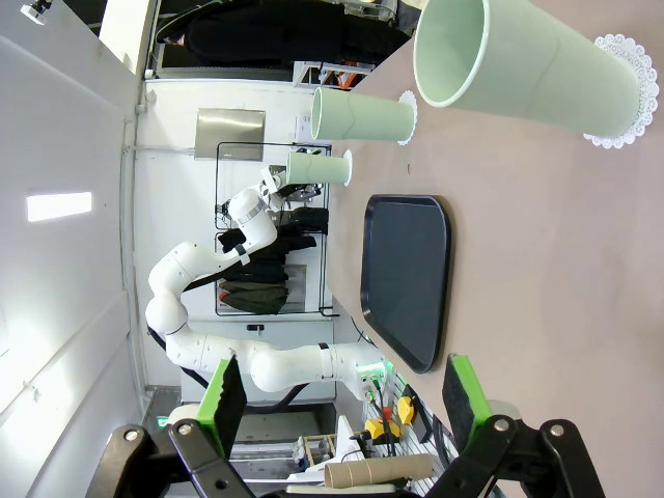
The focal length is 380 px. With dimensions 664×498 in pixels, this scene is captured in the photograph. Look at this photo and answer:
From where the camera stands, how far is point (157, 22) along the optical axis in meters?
3.300

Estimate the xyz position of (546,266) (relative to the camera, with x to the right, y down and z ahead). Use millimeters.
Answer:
(197, 5, 313)

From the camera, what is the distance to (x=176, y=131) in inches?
152.12

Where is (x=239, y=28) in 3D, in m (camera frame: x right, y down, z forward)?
(-0.568, -1.380, 1.886)

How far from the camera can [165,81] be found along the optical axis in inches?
145.38

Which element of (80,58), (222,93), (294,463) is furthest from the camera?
(222,93)

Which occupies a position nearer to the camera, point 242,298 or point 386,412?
point 386,412

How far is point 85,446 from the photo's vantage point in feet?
8.001

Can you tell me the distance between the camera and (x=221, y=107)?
3.947 metres

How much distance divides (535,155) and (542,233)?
77 millimetres

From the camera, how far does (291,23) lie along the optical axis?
191.4 cm

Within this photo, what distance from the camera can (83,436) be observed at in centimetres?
244.8

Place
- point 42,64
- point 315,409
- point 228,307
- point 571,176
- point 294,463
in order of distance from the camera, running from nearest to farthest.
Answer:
point 571,176 < point 42,64 < point 294,463 < point 228,307 < point 315,409

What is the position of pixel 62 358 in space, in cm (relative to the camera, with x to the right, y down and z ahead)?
(-205.2, 73.4, 224.5)

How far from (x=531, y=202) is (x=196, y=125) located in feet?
13.996

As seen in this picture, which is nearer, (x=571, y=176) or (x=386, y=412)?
(x=571, y=176)

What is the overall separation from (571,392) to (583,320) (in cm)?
6.6

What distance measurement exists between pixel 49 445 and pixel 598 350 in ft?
9.706

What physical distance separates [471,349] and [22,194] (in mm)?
2460

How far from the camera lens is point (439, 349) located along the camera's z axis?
1.659 feet

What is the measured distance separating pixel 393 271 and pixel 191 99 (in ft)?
13.393

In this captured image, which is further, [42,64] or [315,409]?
[315,409]

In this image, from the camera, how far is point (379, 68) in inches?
28.59
